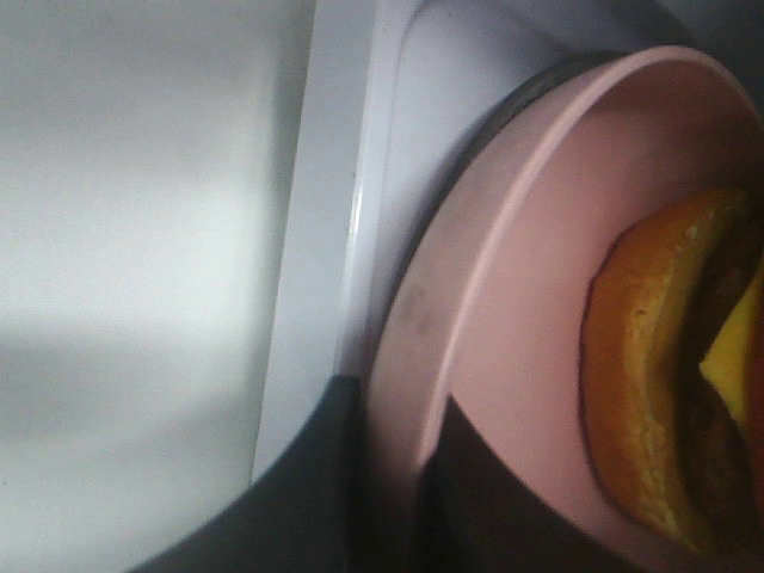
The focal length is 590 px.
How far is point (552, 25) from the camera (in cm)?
16.6
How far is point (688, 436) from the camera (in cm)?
16.3
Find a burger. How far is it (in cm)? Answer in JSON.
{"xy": [672, 333], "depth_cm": 16.3}
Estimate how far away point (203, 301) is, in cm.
15.2
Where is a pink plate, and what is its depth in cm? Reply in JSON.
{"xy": [657, 125], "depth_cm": 16.7}
